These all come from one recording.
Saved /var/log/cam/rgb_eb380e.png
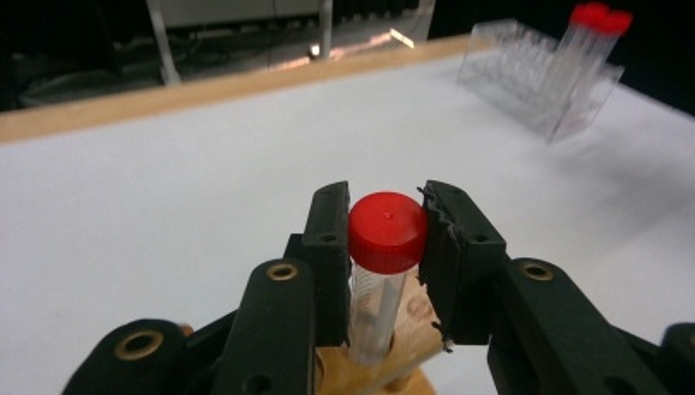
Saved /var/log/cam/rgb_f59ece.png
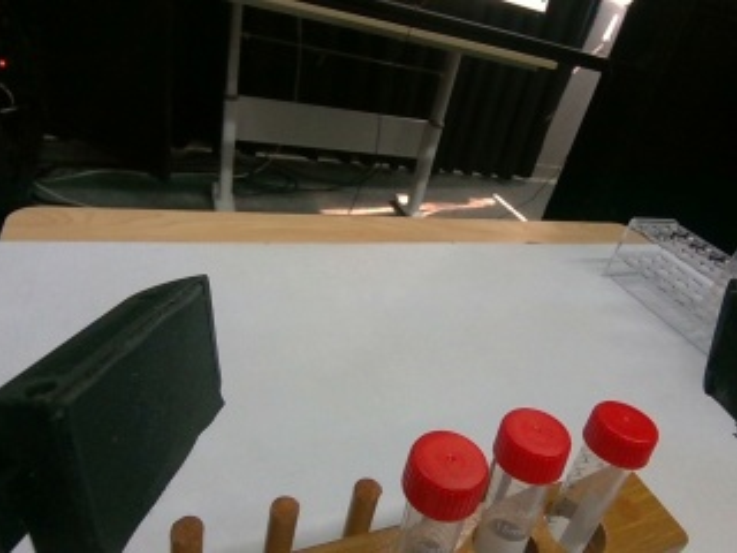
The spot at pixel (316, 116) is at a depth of 178.2 cm.
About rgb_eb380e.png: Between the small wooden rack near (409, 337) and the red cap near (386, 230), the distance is 7.6 cm.
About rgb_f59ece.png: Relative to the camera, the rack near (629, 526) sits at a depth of 17.5 cm.
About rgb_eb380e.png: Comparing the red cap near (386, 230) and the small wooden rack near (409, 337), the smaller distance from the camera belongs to the red cap.
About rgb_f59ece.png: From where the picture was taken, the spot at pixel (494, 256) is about 53.3 cm away.
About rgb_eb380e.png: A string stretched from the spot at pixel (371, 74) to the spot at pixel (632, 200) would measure 33.1 cm.
